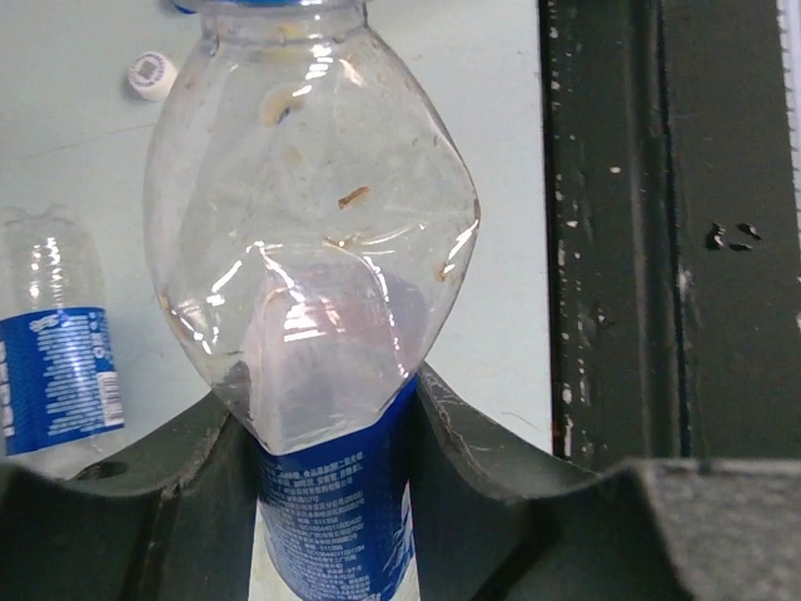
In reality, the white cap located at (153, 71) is 30mm wide.
